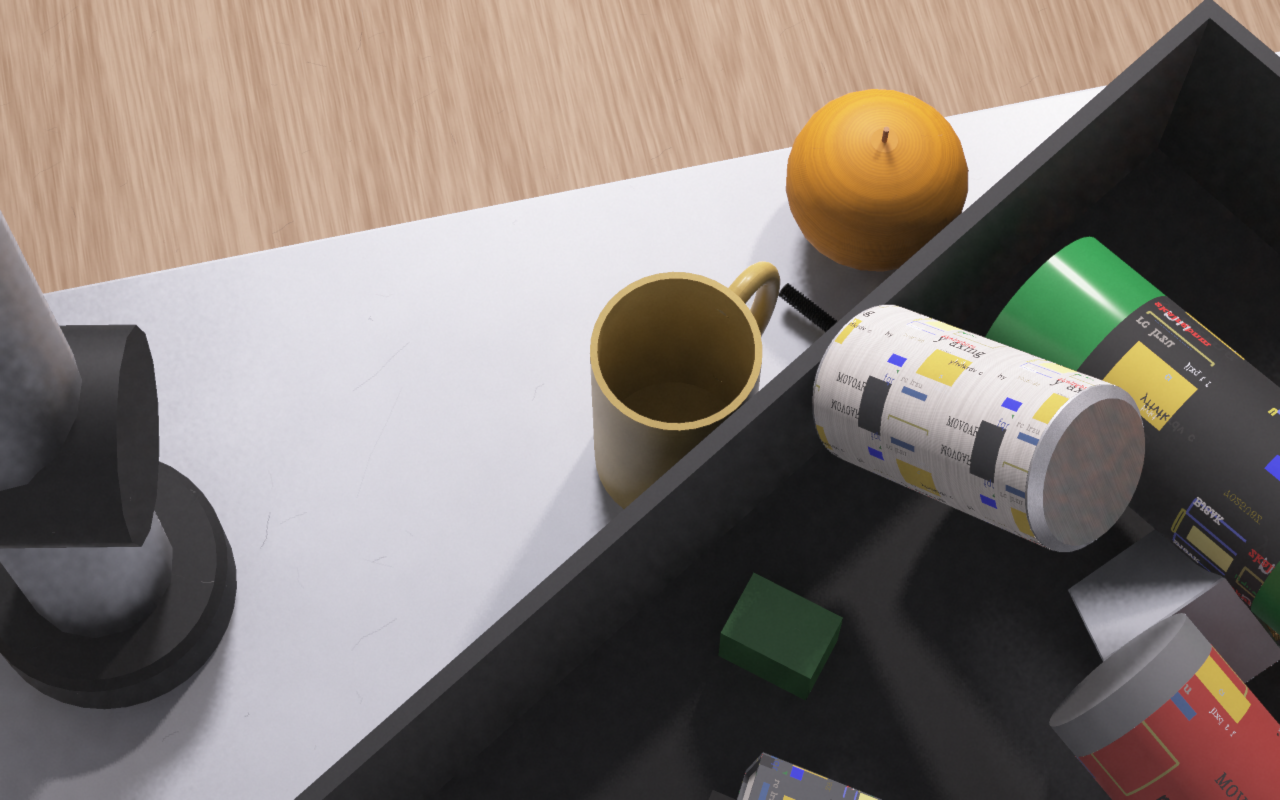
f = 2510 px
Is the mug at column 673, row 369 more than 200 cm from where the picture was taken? no
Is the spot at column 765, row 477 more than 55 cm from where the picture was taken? yes
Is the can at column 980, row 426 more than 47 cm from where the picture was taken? yes
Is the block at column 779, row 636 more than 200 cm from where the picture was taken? no
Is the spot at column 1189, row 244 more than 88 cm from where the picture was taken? yes
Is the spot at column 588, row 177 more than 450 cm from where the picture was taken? no
